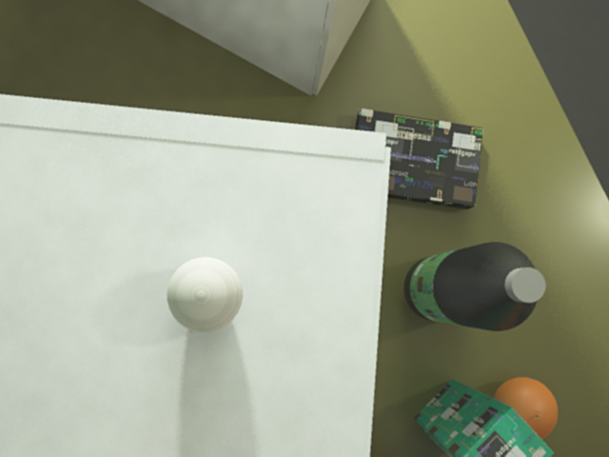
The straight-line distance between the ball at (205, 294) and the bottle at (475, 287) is 13 in.
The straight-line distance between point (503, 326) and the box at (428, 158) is 12 in.
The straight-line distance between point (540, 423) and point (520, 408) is 1 in.
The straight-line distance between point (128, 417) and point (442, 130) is 24 in.
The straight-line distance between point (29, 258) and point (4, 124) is 3 in.
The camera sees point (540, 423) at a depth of 29 in.
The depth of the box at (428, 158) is 32 in.
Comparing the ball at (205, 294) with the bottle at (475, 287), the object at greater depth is the bottle.
